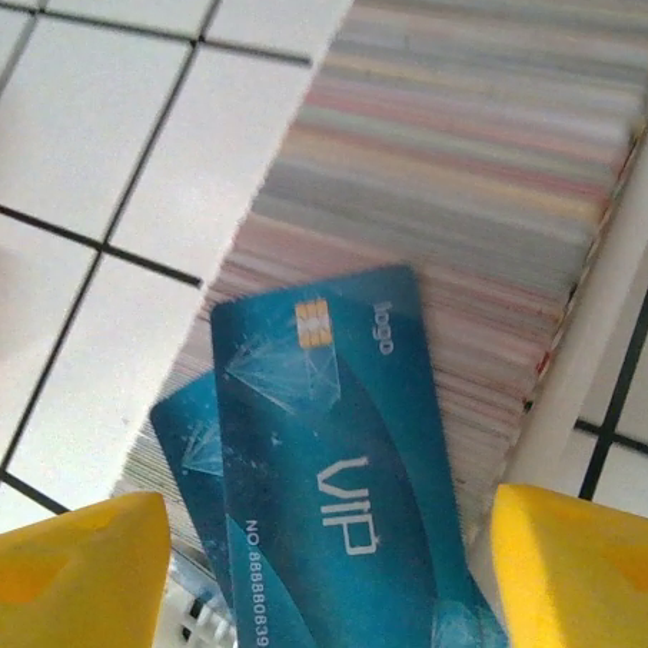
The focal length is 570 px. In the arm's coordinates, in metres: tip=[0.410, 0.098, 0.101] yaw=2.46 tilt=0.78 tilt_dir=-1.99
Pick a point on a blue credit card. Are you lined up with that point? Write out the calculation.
Blue credit card: at (348, 548)
Going straight down, the gripper lands at: (366, 506)
Gap right in the picture: about -0.005 m
Gap up in the picture: about -0.009 m
Picture right, in the arm's axes = (cos(yaw), sin(yaw)) = (cos(2.46), sin(2.46)) = (-0.777, 0.630)
Picture up, in the arm's axes = (-sin(yaw), cos(yaw)) = (-0.630, -0.777)
Move = gap right * picture right + gap up * picture up = -0.005 * (-0.777, 0.630) + (-0.009) * (-0.630, -0.777) = (0.010, 0.004) m
Goal = tip + move = (0.410, 0.098) + (0.010, 0.004) = (0.420, 0.102) m
Length of the move = sqrt(0.010^2 + 0.004^2) = 0.011 m
Lined up (within 0.02 m)? 0.011 < 0.02, so yes
